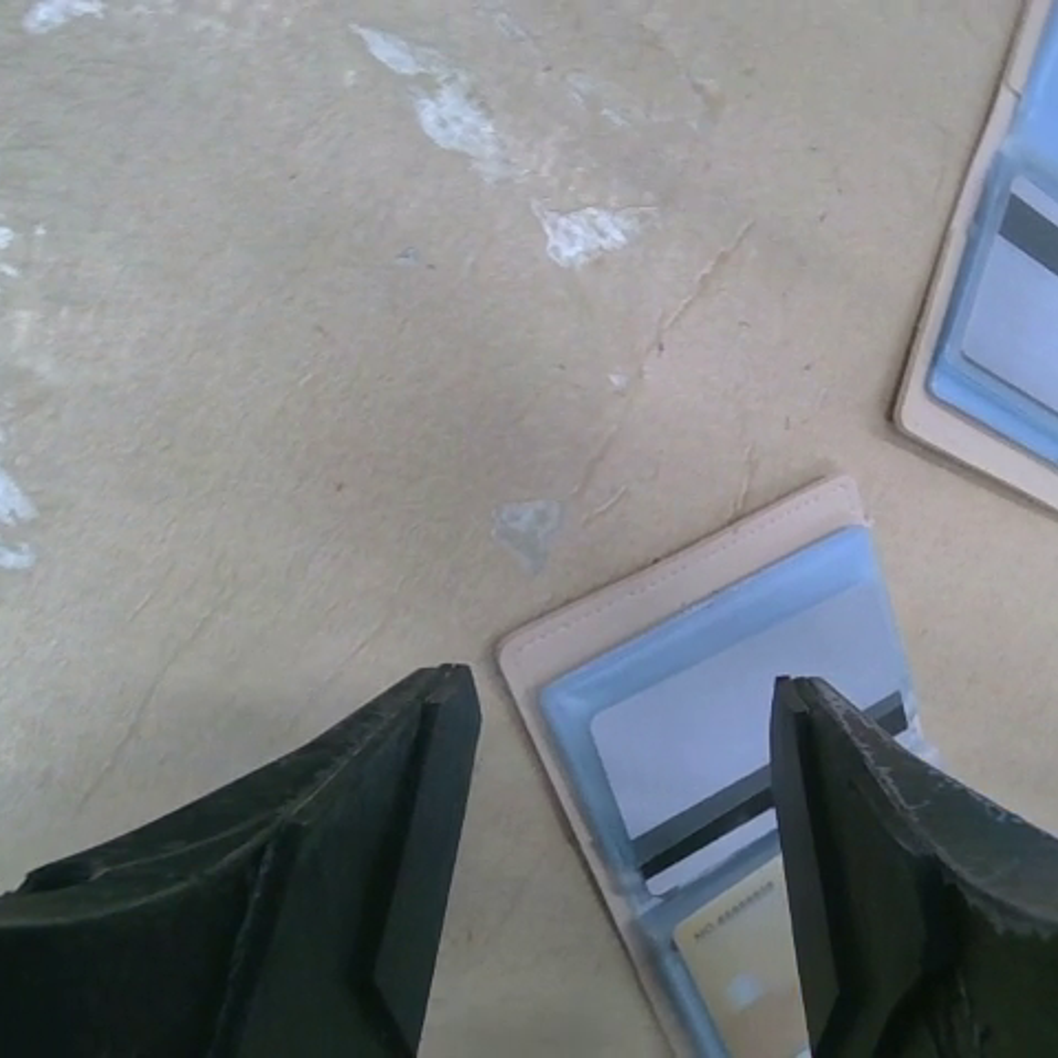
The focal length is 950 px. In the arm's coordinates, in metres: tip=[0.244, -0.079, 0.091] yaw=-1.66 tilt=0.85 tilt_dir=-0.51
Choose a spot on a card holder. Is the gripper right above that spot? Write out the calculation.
Card holder: pixel (571, 684)
Spot straight below the gripper: (485, 609)
Offset right in the picture ≈ 0.018 m
Offset up in the picture ≈ -0.017 m
Picture right, in the arm's axes = (cos(yaw), sin(yaw)) = (cos(-1.66), sin(-1.66)) = (-0.089, -0.996)
Picture up, in the arm's axes = (-sin(yaw), cos(yaw)) = (0.996, -0.089)
Move = offset right * picture right + offset up * picture up = 0.018 * (-0.089, -0.996) + (-0.017) * (0.996, -0.089) = (-0.019, -0.016) m
New position = tip + move = (0.244, -0.079) + (-0.019, -0.016) = (0.225, -0.095) m
Length of the move = sqrt((-0.019)^2 + (-0.016)^2) = 0.025 m
Lined up (within 0.02 m)? 0.025 >= 0.02, so no
